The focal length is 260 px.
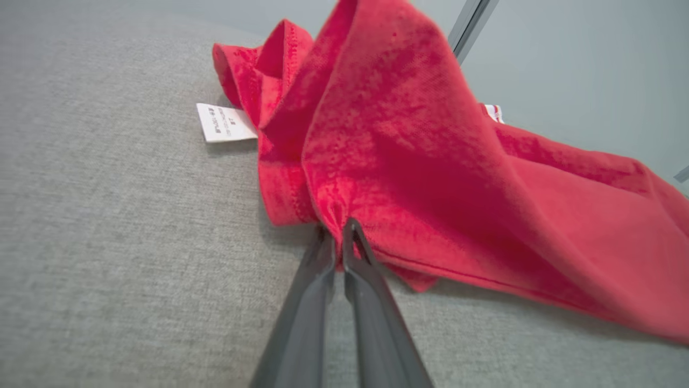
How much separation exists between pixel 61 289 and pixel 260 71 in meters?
0.136

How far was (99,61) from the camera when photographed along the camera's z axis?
0.572ft

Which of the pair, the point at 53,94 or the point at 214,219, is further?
the point at 53,94

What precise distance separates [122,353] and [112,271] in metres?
0.030

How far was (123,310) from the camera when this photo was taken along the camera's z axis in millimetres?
87

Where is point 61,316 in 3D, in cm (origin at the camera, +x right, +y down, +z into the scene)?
(-9.3, 3.7, 8.0)

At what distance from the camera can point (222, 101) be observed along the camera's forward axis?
0.174 m

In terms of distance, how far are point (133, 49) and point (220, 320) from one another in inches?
8.86

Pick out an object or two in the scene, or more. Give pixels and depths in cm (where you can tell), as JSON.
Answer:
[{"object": "white label", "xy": [223, 123], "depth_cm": 14.7}, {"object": "red cloth", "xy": [420, 162]}]

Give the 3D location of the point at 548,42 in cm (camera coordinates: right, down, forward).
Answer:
(45.8, -36.4, 57.3)

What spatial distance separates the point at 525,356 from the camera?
0.116m

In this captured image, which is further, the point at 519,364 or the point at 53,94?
the point at 53,94

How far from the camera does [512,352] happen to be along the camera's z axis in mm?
116

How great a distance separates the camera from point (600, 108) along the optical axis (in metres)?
0.681

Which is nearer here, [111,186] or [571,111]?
[111,186]

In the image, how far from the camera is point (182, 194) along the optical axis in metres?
0.120

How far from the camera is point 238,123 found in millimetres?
151

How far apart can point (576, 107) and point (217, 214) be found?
0.921 m
